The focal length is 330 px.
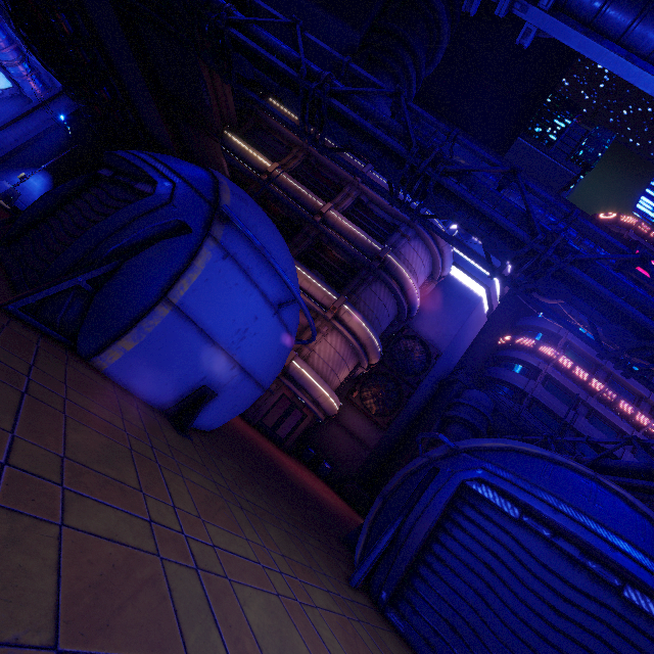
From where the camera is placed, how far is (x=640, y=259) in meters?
10.6

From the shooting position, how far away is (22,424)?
292cm

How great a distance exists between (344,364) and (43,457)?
19.0 m

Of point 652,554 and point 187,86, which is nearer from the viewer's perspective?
point 652,554

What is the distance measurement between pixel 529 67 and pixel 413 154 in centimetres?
4875

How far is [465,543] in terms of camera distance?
662cm

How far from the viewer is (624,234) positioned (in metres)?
38.6

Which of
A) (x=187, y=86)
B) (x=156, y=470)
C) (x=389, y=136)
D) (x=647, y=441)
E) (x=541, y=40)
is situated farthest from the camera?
(x=541, y=40)

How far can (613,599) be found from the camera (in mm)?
5570

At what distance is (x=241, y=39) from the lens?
12367mm

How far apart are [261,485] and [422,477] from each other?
12.7 ft

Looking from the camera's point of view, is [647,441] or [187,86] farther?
[187,86]

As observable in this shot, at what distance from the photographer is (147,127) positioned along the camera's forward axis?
21.4 metres

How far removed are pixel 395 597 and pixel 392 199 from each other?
12695mm

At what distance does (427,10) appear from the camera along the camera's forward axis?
25.9m

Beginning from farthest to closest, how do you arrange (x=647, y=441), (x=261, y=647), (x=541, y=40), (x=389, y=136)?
(x=541, y=40)
(x=647, y=441)
(x=389, y=136)
(x=261, y=647)

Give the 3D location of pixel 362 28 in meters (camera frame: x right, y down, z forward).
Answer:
(2.46, -20.89, 22.86)

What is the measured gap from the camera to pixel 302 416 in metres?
21.1

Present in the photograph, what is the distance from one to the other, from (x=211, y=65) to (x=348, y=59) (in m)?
6.68

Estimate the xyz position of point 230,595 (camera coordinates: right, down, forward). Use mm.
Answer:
(-914, 2539, 3096)

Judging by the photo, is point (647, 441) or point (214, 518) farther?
point (647, 441)

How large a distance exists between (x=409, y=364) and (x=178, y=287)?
24.7 m

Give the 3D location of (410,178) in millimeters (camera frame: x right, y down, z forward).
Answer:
(3108, -5549, 12203)
